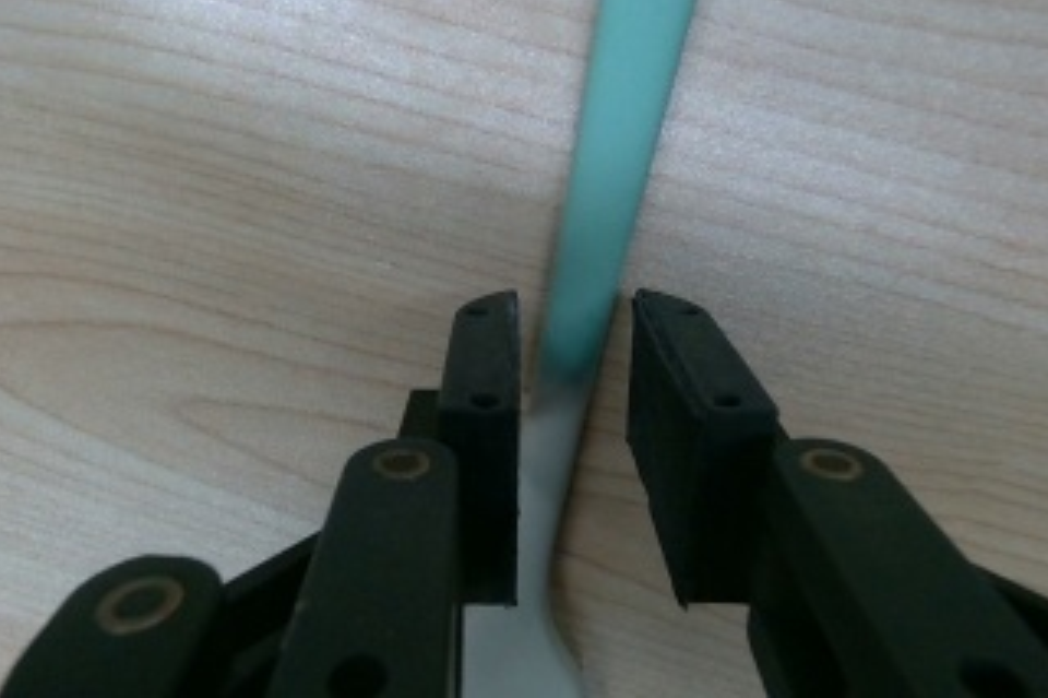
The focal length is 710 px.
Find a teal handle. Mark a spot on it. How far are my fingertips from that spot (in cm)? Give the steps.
Where the fingertips would meet: at (572, 345), depth ~ 11.2 cm
Teal handle: at (597, 250), depth ~ 11.1 cm
Ahead = object depth - fingertip depth = 11.1 - 11.2 = -0.1 cm
Right of the fingertips ~ 0.4 cm
Down from the fingertips ~ -1.5 cm
Distance = sqrt(ahead**2 + right**2 + down**2) = sqrt((-0.1)**2 + 0.4**2 + (-1.5)**2) = 1.6 cm
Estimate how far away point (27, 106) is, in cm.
11.5
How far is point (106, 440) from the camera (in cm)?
12.1
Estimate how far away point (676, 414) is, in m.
0.08
